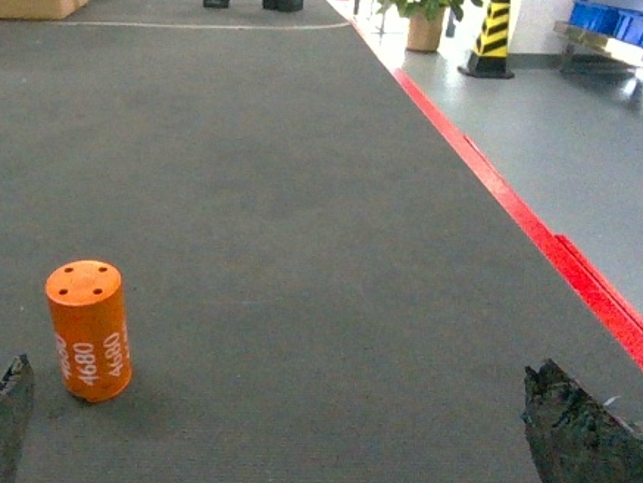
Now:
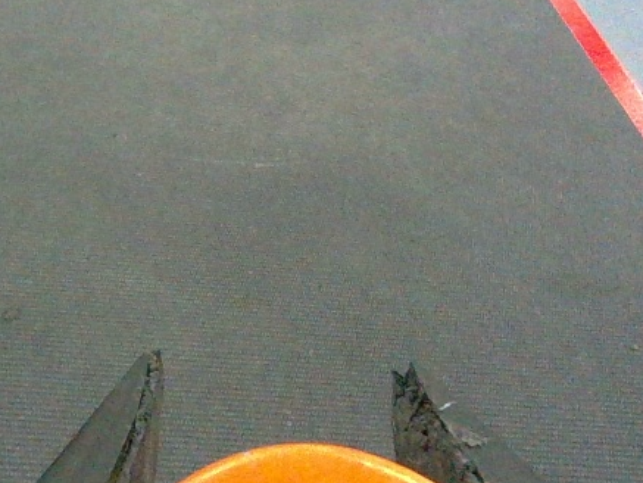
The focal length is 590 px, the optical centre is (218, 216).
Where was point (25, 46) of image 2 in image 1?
[68, 233]
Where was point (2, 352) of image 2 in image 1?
[51, 437]
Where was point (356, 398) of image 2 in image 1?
[322, 458]
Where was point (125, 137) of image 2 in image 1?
[143, 289]
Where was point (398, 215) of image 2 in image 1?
[354, 331]
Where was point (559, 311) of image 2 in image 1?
[484, 391]
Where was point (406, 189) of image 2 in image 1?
[361, 313]
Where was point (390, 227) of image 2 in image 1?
[348, 339]
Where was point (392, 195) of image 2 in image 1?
[349, 317]
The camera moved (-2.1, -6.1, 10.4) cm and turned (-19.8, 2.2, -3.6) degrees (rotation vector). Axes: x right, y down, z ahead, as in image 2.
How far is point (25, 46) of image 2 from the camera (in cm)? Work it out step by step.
Same point in image 1: (68, 233)
Lens distortion: small
Corrected for the turn = (68, 233) rotated by (19.8, -2.2, 3.6) degrees = (40, 11)
Shift in y = 11 - 46 = -35 px
Pixels from centre = 11 - 216 = -205 px
Depth = (focal length * move down - pixels from centre * move ahead) / shift = (590 * (-6.1) - (-205) * 10.4) / (-35) = (-3599 - (-2132)) / (-35) = -1467 / (-35) = 41.9 cm
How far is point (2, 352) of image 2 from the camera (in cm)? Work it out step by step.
Same point in image 1: (51, 437)
Lens distortion: small
Corrected for the turn = (51, 437) rotated by (19.8, -2.2, 3.6) degrees = (30, 214)
Shift in y = 214 - 352 = -138 px
Pixels from centre = 214 - 216 = -2 px
Depth = (focal length * move down - pixels from centre * move ahead) / shift = (590 * (-6.1) - (-2) * 10.4) / (-138) = (-3599 - (-20.8)) / (-138) = -3578.2 / (-138) = 25.9 cm
